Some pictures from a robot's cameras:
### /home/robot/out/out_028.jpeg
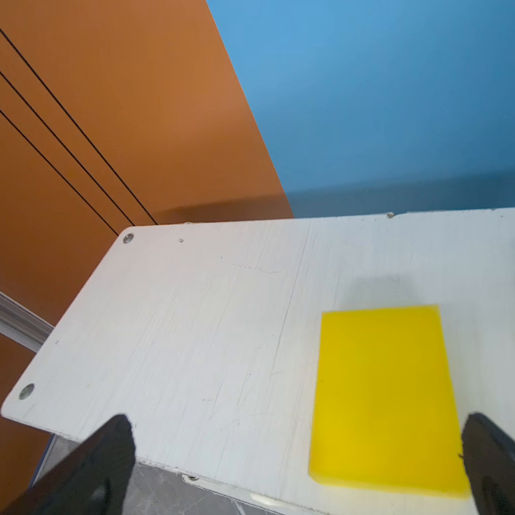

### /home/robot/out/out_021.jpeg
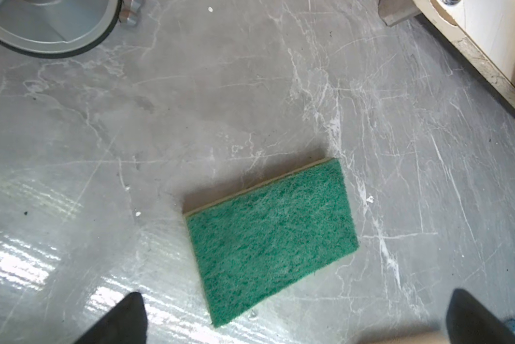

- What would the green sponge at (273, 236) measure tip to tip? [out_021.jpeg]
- About 4.4 inches.
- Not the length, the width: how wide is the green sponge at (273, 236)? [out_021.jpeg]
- About 2.7 inches.
